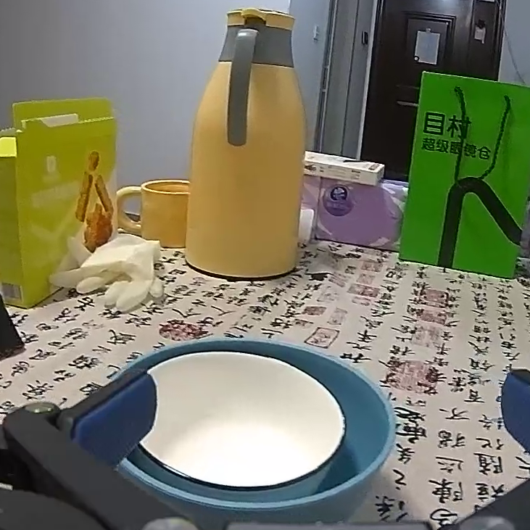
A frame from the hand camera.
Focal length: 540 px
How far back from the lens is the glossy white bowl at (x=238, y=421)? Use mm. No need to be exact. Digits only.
321

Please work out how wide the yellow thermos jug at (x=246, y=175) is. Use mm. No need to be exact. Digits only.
138

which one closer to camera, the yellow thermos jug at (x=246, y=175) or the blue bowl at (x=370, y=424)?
blue bowl

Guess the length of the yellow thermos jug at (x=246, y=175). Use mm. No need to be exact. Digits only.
326

